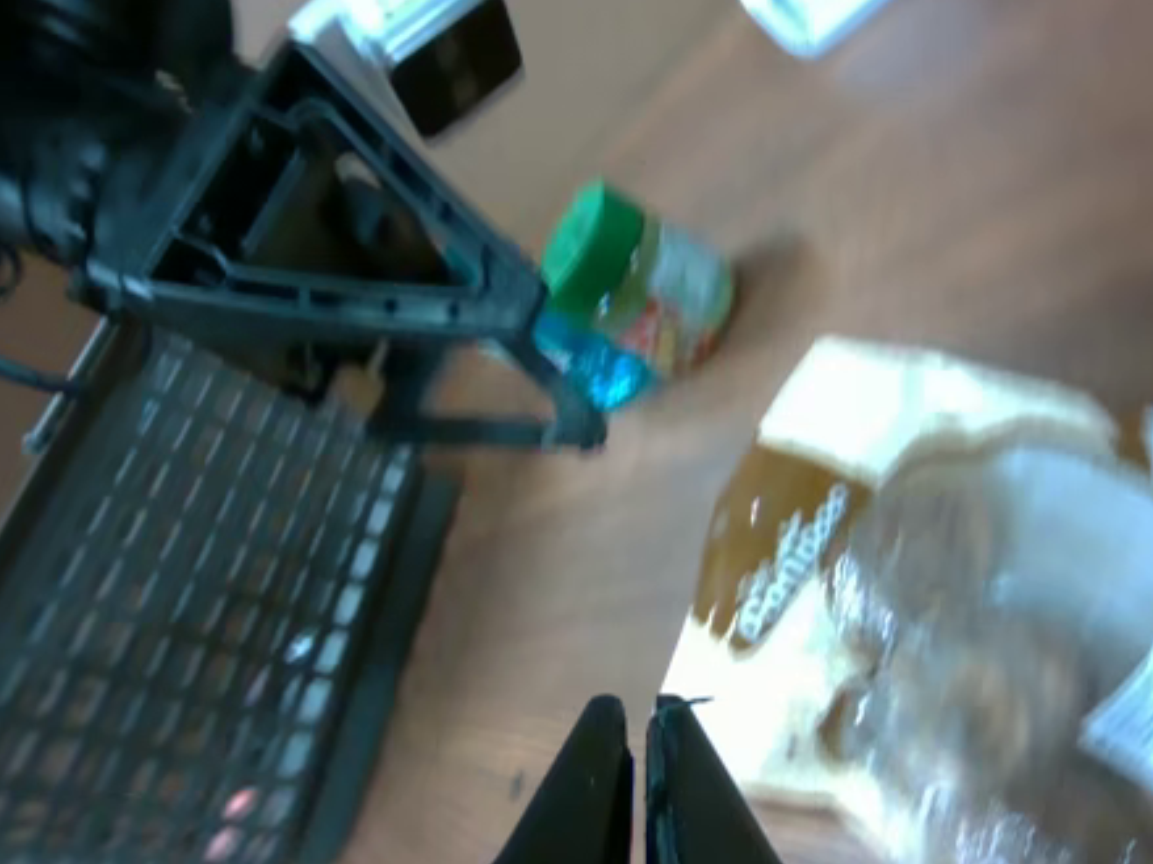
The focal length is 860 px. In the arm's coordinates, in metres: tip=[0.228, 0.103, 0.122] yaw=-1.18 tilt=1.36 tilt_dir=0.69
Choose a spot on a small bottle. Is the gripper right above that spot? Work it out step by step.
Small bottle: pixel (636, 279)
Where the gripper would land: right of the picture
Offset right in the picture ≈ -0.118 m
Offset up in the picture ≈ 0.282 m
Picture right, in the arm's axes = (cos(yaw), sin(yaw)) = (cos(-1.18), sin(-1.18)) = (0.381, -0.925)
Picture up, in the arm's axes = (-sin(yaw), cos(yaw)) = (0.925, 0.381)
Move = offset right × picture right + offset up × picture up = -0.118 × (0.381, -0.925) + 0.282 × (0.925, 0.381) = (0.216, 0.217) m
Target = tip + move = (0.228, 0.103) + (0.216, 0.217) = (0.444, 0.320) m
Length of the move = √(0.216² + 0.217²) = 0.306 m
Lined up (within 0.02 m)? 0.306 ≥ 0.02, so no
